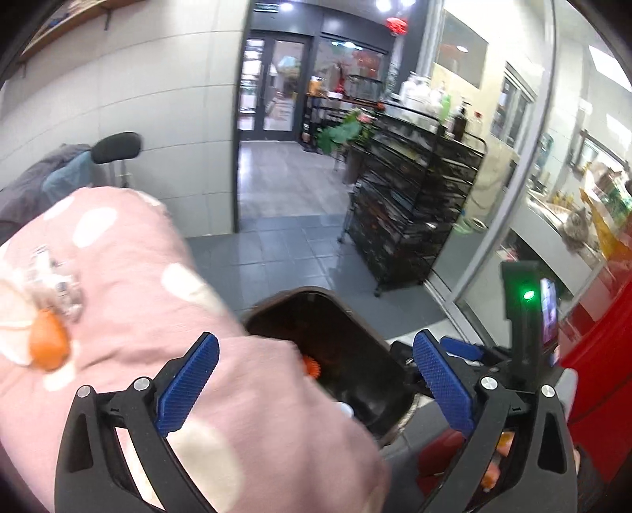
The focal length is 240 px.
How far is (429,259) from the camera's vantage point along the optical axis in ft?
3.85

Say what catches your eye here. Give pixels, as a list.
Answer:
- orange scrap (47, 339)
- crumpled clear wrapper (54, 277)

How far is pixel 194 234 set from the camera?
4.385ft

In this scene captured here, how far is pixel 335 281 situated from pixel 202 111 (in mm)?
1101

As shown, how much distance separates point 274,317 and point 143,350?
31.8cm

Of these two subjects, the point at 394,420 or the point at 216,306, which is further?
the point at 394,420

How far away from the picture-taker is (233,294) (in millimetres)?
1076

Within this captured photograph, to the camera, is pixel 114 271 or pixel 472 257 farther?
pixel 472 257

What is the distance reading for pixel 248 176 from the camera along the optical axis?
2489 millimetres

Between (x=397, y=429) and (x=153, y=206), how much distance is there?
0.51 m

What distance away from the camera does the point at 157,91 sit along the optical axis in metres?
0.72

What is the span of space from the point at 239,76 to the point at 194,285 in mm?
1127

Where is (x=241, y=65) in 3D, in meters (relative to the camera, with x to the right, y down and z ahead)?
(-0.351, -0.928, 0.800)

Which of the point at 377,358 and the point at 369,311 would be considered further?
the point at 369,311

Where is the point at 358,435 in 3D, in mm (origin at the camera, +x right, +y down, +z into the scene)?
(37, 156, 180)

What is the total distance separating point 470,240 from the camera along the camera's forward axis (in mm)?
1831

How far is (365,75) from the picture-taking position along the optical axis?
340.5cm

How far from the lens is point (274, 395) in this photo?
0.468ft
